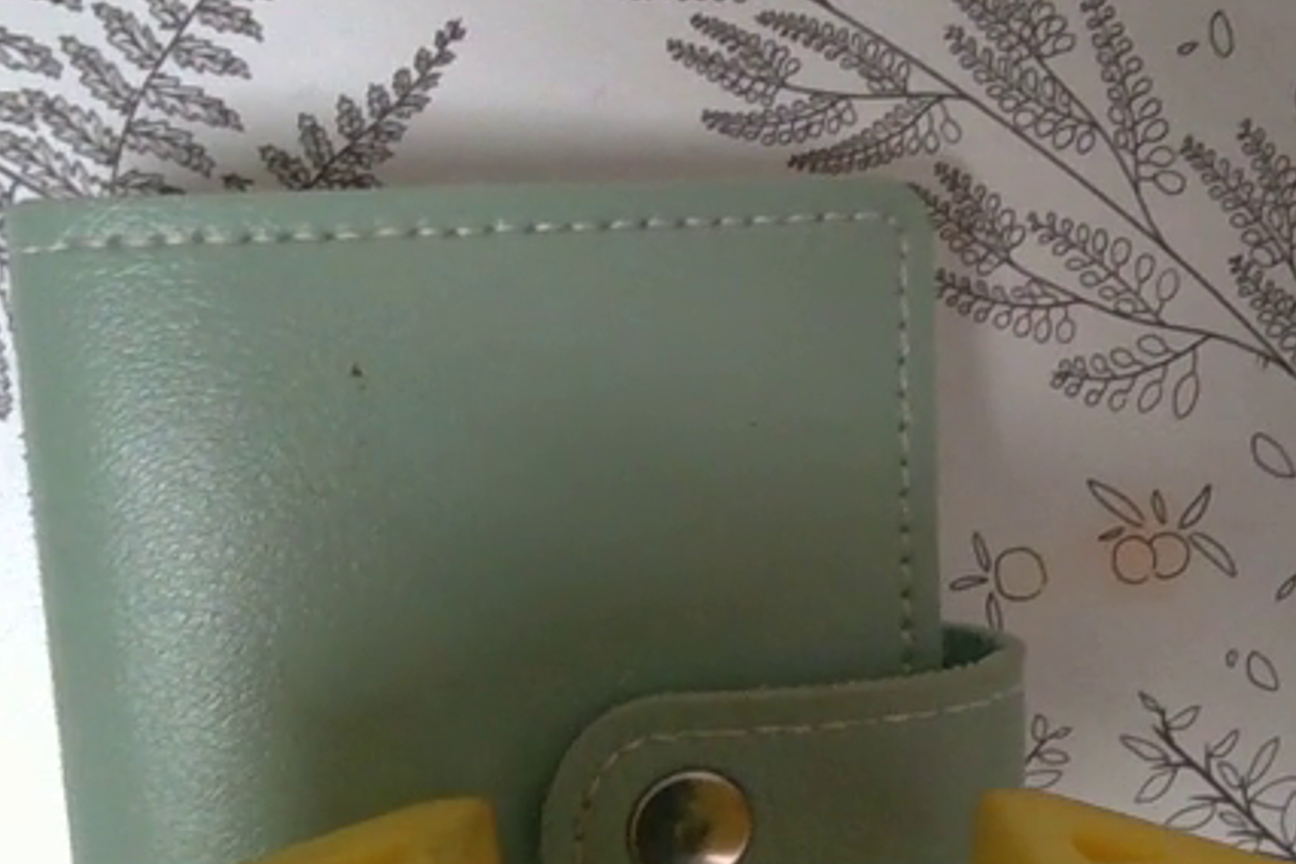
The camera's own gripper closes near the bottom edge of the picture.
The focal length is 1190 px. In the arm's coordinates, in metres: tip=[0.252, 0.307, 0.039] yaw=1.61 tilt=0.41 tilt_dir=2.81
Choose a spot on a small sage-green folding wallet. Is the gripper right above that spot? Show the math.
Small sage-green folding wallet: pixel (515, 497)
Where the gripper would land: (732, 833)
Gap right in the image ≈ -0.017 m
Gap up in the image ≈ 0.028 m
Image right, in the arm's axes = (cos(yaw), sin(yaw)) = (cos(1.61), sin(1.61)) = (-0.039, 0.999)
Image up, in the arm's axes = (-sin(yaw), cos(yaw)) = (-0.999, -0.039)
Move = gap right × image right + gap up × image up = -0.017 × (-0.039, 0.999) + 0.028 × (-0.999, -0.039) = (-0.027, -0.018) m
Target = tip + move = (0.252, 0.307) + (-0.027, -0.018) = (0.225, 0.289) m
Distance to move = √((-0.027)² + (-0.018)²) = 0.032 m
Lined up (within 0.02 m)? 0.032 ≥ 0.02, so no
